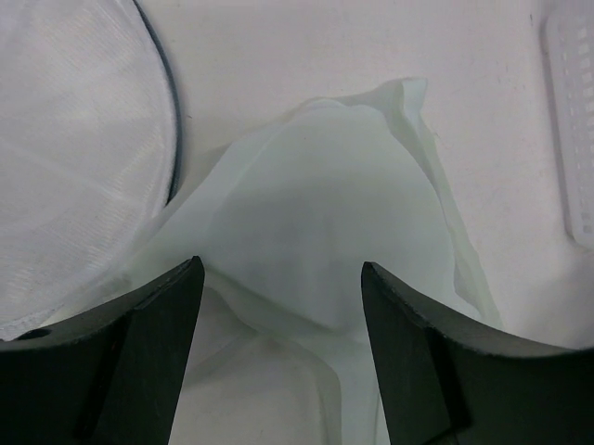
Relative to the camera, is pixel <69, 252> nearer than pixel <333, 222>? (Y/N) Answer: Y
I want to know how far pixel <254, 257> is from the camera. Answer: It's roughly 188 mm from the lens.
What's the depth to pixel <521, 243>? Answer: It's 284 mm away.
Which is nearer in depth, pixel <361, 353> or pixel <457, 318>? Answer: Going with pixel <457, 318>.
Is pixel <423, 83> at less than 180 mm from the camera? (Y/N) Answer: N
